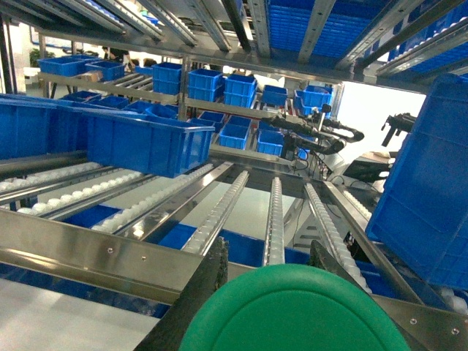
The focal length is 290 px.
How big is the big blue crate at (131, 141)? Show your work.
Real span ≈ 43.9 cm
Endpoints: (88, 133), (207, 155)
Span in the image = √((207 − 88)² + (155 − 133)²) = 121 px
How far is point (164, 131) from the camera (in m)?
0.883
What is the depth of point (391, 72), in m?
1.008
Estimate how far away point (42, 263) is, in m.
0.466
